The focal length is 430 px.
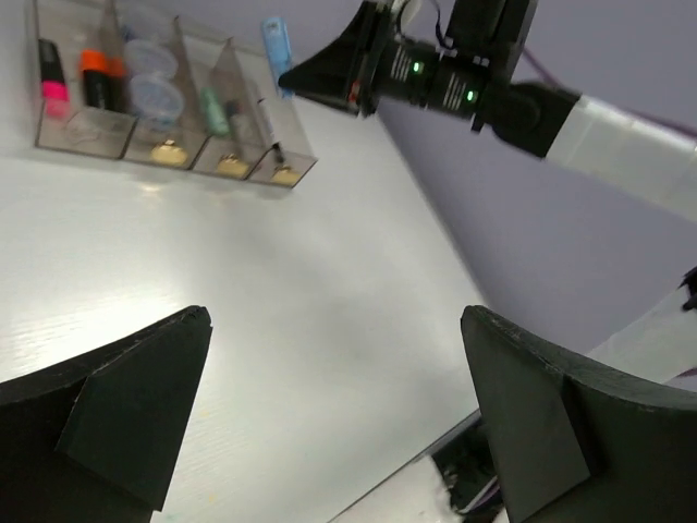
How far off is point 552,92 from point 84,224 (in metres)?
0.44

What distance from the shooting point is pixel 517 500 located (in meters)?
0.10

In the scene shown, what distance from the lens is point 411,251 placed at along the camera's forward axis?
0.74m

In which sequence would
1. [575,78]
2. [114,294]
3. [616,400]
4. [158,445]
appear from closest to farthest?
[616,400] < [158,445] < [114,294] < [575,78]

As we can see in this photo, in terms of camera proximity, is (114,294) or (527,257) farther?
(527,257)

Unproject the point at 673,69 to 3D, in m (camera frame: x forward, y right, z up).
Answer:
(0.626, 0.478, 0.294)

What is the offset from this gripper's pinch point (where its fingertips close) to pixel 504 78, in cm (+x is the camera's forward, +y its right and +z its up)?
(22.6, 14.2, 18.4)

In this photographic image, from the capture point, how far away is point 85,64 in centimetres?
48.6

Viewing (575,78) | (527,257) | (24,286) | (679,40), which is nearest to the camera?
(24,286)

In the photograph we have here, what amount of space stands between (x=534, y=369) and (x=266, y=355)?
1.309 ft

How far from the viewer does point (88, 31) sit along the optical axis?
527 millimetres

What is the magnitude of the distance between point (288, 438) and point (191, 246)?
23.0 cm

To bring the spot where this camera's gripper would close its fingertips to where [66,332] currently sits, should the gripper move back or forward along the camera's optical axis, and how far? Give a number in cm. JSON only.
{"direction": "forward", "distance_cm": 20.5}

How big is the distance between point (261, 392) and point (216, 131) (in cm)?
35.3

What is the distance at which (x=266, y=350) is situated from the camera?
0.47m

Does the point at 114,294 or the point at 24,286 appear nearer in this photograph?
the point at 24,286

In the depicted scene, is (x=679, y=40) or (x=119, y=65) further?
(x=679, y=40)

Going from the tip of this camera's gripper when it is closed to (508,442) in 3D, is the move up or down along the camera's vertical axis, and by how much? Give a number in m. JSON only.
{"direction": "down", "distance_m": 0.029}

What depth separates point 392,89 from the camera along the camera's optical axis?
41.4cm

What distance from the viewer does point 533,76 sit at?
761mm

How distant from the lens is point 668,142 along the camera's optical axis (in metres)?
0.34

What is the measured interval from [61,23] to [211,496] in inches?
21.99

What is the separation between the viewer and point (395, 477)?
49.0 centimetres

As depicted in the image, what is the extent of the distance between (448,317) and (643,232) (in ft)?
1.11

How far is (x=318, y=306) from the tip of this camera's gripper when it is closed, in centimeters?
40.0

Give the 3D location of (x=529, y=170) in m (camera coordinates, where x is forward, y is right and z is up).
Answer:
(0.787, 0.331, 0.180)

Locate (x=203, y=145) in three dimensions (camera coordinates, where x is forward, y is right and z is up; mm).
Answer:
(491, -172, 141)
